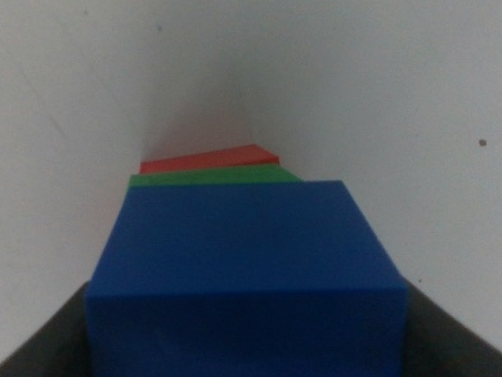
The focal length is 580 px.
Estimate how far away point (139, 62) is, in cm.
23.7
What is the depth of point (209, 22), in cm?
23.7
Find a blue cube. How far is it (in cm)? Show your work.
Position in the image: (245, 295)
Edges: (86, 292), (406, 292)
Size in the image = 406 - 86 = 320 px
Real size ≈ 5.5 cm
Distance = focal length × real size / size in the image = 580 × 5.5 / 320 = 10.0 cm
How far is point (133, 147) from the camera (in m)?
0.242
